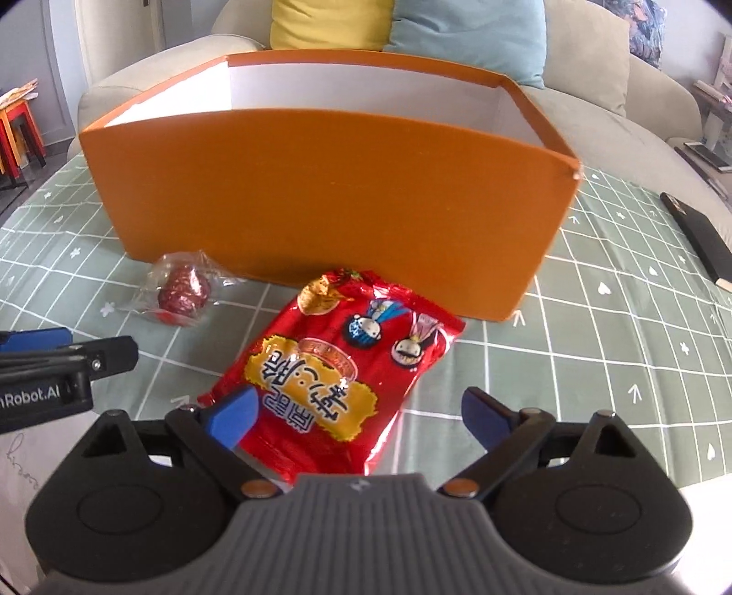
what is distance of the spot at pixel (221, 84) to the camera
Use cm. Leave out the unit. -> 28.6
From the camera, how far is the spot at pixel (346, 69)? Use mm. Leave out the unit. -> 275
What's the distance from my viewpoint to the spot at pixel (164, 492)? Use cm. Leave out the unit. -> 5.0
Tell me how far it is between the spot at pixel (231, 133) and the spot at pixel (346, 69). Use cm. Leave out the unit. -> 21.0
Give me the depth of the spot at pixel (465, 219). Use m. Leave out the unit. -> 0.154
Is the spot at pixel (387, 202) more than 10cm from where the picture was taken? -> Yes
